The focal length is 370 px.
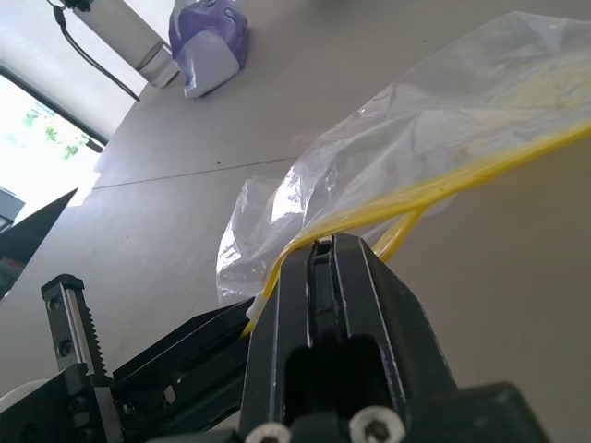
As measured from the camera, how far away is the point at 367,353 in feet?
0.20

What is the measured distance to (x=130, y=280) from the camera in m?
0.33

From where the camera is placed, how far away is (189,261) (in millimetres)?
295

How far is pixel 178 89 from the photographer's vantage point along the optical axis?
56.6 centimetres

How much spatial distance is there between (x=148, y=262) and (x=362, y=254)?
29.4 centimetres

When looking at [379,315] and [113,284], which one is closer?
[379,315]

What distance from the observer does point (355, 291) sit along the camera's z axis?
0.221ft

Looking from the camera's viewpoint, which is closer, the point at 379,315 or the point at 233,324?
the point at 379,315

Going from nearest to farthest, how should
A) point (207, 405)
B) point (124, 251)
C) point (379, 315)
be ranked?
point (379, 315) < point (207, 405) < point (124, 251)

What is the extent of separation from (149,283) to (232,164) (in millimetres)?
131

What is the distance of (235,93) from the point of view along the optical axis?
43.6cm

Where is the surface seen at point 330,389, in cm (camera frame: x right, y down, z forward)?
(0.7, 2.9, 6.3)

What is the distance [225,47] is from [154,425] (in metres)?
0.42

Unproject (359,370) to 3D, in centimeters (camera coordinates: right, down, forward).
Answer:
(1.2, 2.5, 6.2)

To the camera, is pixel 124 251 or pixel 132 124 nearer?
pixel 124 251

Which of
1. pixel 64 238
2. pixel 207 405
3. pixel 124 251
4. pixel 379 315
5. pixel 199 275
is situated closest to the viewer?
pixel 379 315

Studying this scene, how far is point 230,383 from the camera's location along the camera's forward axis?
0.12 meters

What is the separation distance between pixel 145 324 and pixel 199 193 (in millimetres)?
131

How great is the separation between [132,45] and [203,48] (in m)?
0.22

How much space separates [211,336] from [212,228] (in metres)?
0.19

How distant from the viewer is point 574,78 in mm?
169

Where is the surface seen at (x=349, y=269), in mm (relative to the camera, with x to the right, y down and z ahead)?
(11, 9, 73)

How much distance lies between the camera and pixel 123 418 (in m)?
0.12
